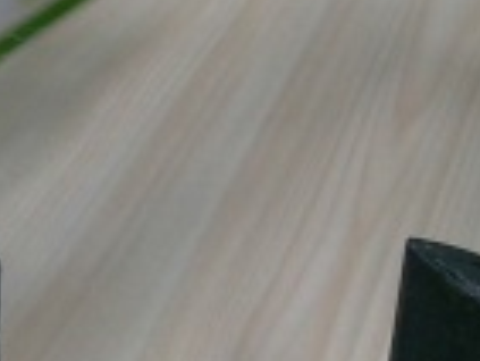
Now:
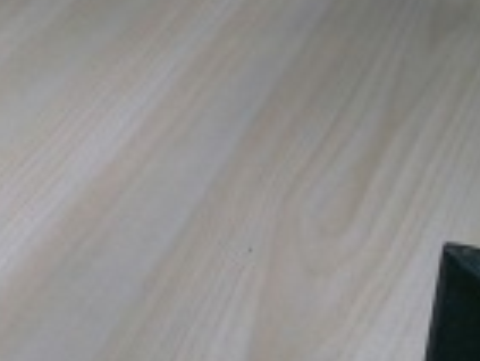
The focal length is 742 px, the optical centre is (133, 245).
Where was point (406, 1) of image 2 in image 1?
[371, 74]
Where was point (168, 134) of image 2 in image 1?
[103, 261]
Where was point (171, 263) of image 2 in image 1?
out of view
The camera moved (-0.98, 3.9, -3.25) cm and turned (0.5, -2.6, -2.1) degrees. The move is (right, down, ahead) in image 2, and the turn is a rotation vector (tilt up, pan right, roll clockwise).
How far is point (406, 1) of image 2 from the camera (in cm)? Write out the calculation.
In image 1: (371, 74)
Lens distortion: small
With the camera's turn undone = (371, 74) rotated by (-0.5, 2.6, 2.1) degrees = (414, 88)
Parallax in y = 88 - 1 = 87 px
Pixels from centre = 88 - 245 = -157 px
Depth = (focal length × move down - pixels from centre × move ahead) / parallax = (742 × 3.9 - (-157) × (-3.25)) / 87 = (2893.8 - 510.25) / 87 = 2383.55 / 87 = 27.4 cm
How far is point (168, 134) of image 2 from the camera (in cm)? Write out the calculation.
In image 1: (103, 261)
Lens distortion: small
With the camera's turn undone = (103, 261) rotated by (-0.5, 2.6, 2.1) degrees = (136, 267)
Parallax in y = 267 - 134 = 133 px
Pixels from centre = 267 - 245 = 22 px
Depth = (focal length × move down - pixels from centre × move ahead) / parallax = (742 × 3.9 - 22 × (-3.25)) / 133 = (2893.8 - (-71.5)) / 133 = 2965.3 / 133 = 22.3 cm
